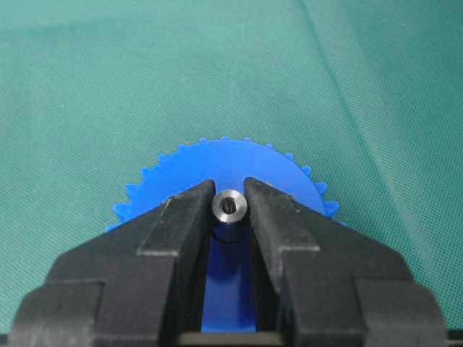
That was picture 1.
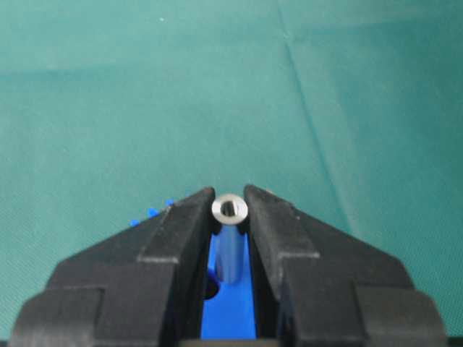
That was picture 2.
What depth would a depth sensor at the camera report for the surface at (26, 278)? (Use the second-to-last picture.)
16.9 centimeters

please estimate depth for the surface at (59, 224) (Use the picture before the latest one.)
17.8 centimeters

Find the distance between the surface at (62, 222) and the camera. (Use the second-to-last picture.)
17.8 centimeters

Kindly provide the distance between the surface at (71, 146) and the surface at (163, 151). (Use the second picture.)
5.0 centimeters

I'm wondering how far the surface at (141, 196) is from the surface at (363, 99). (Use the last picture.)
14.3 centimeters

